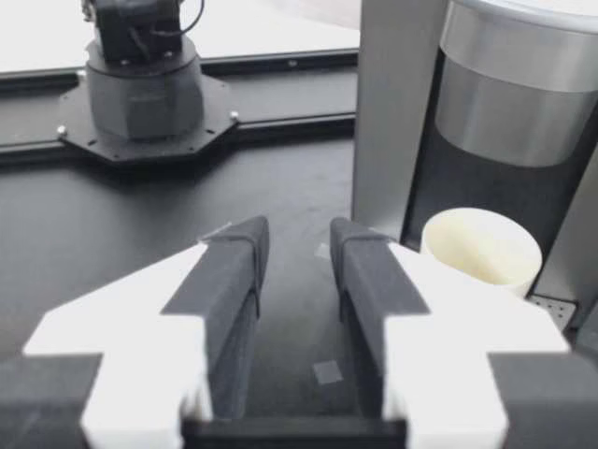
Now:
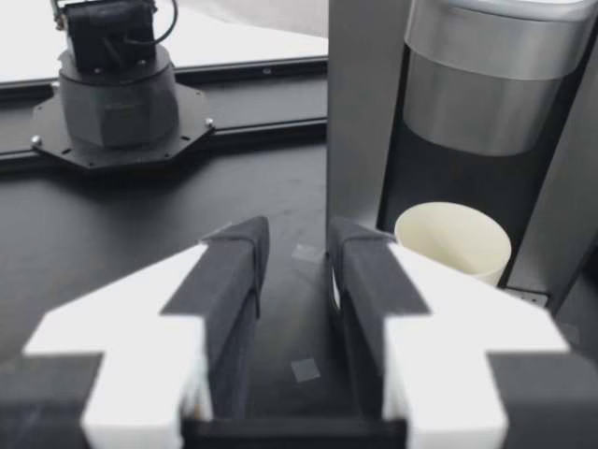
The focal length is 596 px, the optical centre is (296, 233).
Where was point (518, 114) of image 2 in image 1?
[555, 125]
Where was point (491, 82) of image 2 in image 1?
[529, 93]
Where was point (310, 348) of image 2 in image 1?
[332, 350]
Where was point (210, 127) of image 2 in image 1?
[235, 121]
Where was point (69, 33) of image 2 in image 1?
[97, 24]
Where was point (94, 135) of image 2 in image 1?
[120, 127]
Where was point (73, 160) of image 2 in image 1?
[97, 151]
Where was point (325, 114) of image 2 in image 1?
[354, 109]
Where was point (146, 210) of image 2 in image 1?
[169, 203]
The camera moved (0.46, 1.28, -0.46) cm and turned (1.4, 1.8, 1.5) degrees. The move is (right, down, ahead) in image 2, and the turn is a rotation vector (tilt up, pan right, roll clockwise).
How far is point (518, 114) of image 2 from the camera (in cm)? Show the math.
Same point in image 1: (555, 125)
Lens distortion: small
Corrected for the turn = (555, 125) rotated by (-1.4, -1.8, -1.5) degrees = (529, 135)
Parallax in y = 135 - 114 = 21 px
Pixels from centre = 135 - 233 = -98 px
Depth = (focal length * move down - pixels from centre * move ahead) / parallax = (596 * 1.28 - (-98) * (-0.46)) / 21 = (762.88 - 45.08) / 21 = 717.8 / 21 = 34.2 cm
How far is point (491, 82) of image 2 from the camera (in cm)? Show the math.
Same point in image 1: (529, 93)
Lens distortion: small
Corrected for the turn = (529, 93) rotated by (-1.4, -1.8, -1.5) degrees = (503, 104)
Parallax in y = 104 - 82 = 22 px
Pixels from centre = 104 - 233 = -129 px
Depth = (focal length * move down - pixels from centre * move ahead) / parallax = (596 * 1.28 - (-129) * (-0.46)) / 22 = (762.88 - 59.34) / 22 = 703.54 / 22 = 32.0 cm
